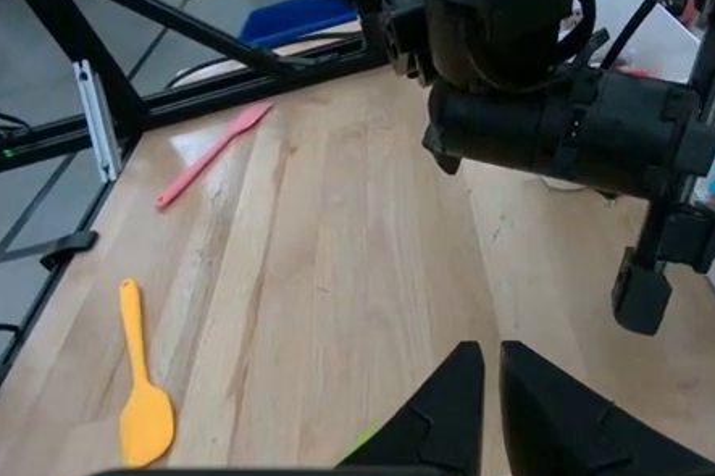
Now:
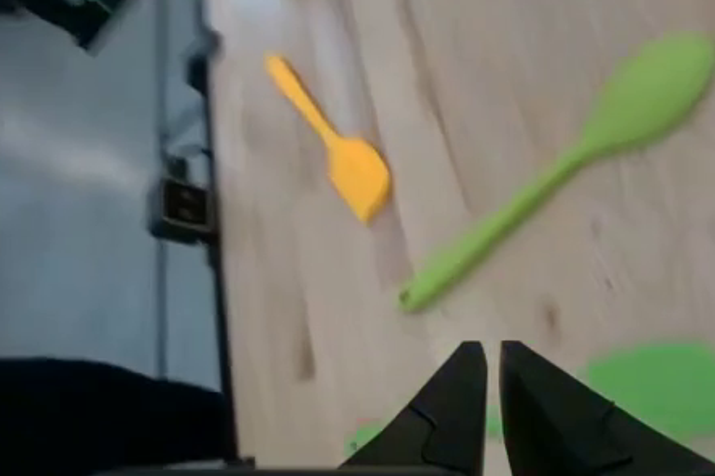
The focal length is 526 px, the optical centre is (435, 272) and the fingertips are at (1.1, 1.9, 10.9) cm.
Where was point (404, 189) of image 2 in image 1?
[178, 457]
